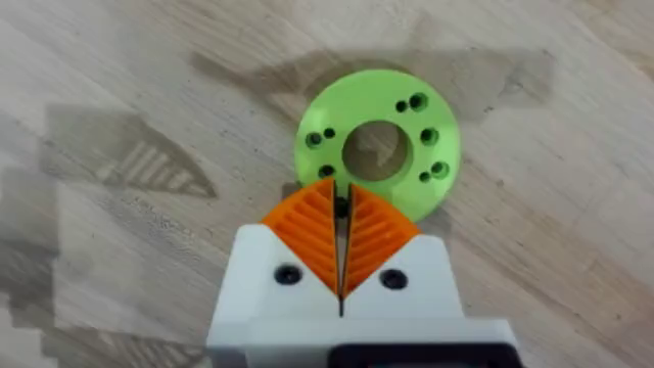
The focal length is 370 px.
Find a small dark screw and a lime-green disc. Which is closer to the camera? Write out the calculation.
Small dark screw: pixel (287, 272), depth ≈ 14.1 cm
Lime-green disc: pixel (373, 95), depth ≈ 19.5 cm
Compare the depths: 14.1 < 19.5
Closer to the camera: small dark screw
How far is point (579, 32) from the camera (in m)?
0.205
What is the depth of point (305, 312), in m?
0.120
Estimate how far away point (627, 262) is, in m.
0.237
